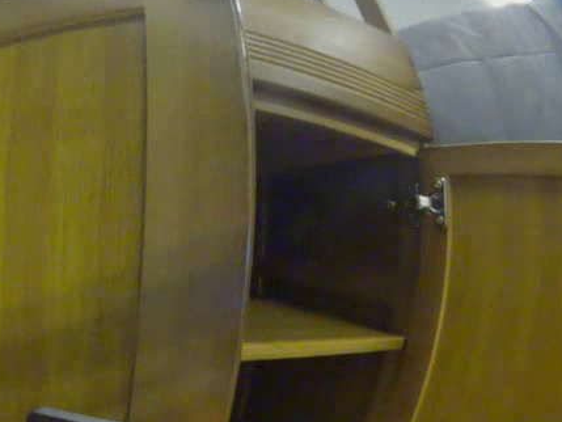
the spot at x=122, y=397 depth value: 13 centimeters.
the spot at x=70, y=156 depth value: 14 centimeters.
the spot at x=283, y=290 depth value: 69 centimeters.
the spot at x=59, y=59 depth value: 14 centimeters.
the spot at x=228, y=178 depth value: 14 centimeters.
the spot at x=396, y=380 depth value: 44 centimeters.
